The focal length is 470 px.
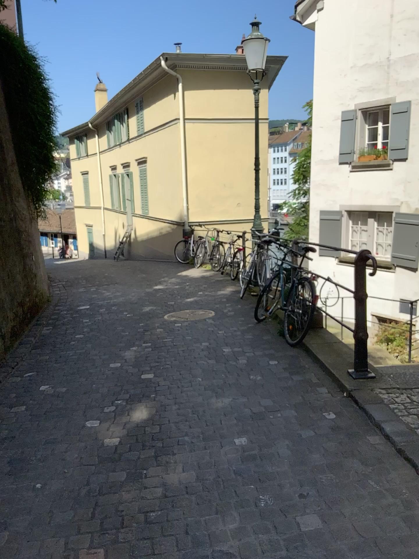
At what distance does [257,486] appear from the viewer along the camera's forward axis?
2.33 m

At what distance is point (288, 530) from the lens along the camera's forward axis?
2002mm

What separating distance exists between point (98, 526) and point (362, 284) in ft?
7.60

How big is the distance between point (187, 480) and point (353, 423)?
1.11m

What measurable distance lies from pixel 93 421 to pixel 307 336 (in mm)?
2425

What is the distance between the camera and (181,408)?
10.9 feet

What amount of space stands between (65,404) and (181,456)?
1.26 m

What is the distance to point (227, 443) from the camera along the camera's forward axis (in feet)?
9.14

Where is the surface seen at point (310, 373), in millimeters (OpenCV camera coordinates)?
(813, 780, 3842)

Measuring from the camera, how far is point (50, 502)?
233 centimetres

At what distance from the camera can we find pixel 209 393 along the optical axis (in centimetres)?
356

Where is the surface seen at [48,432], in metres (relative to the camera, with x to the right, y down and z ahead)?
(-1.07, 1.02, 3.09)

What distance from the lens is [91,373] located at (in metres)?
4.20

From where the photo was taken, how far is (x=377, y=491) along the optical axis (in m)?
2.22

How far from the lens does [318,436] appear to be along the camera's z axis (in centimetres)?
277

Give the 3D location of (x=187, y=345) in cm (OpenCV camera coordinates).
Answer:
(-24, 71, 494)
